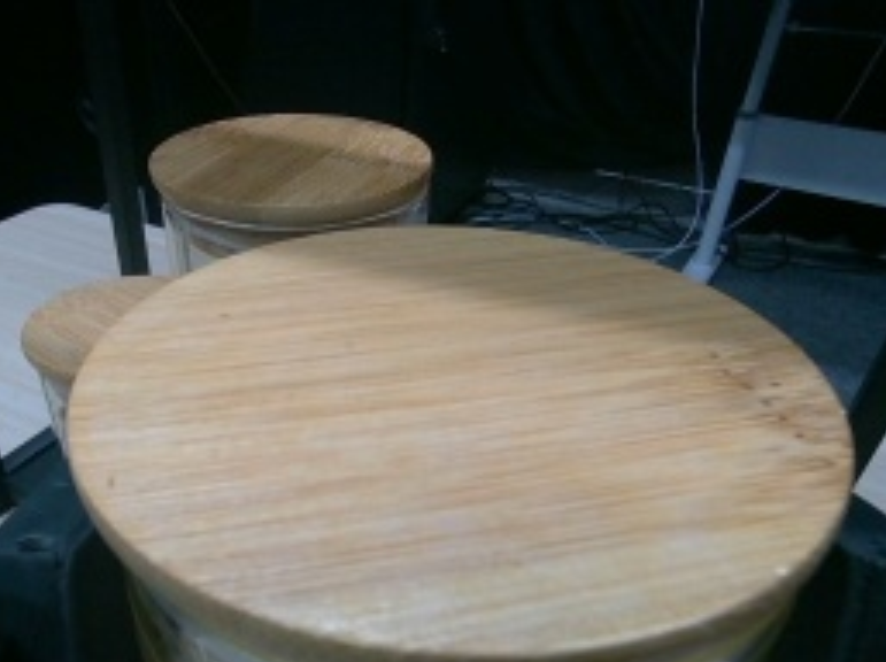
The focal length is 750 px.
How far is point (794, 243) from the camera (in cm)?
194.6
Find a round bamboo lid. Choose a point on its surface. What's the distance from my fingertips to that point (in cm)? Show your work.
Where the fingertips would meet: at (416, 456), depth ≈ 11.2 cm
Round bamboo lid: at (456, 453), depth ≈ 6.6 cm
Forward = object depth − fingertip depth = 6.6 − 11.2 = -4.6 cm
Right of the fingertips ≈ 0.0 cm
Down from the fingertips ≈ -0.3 cm
Total distance = √(forward² + right² + down²) = √((-4.6)² + 0.0² + (-0.3)²) = 4.6 cm
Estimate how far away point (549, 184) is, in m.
2.164
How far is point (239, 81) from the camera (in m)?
1.654
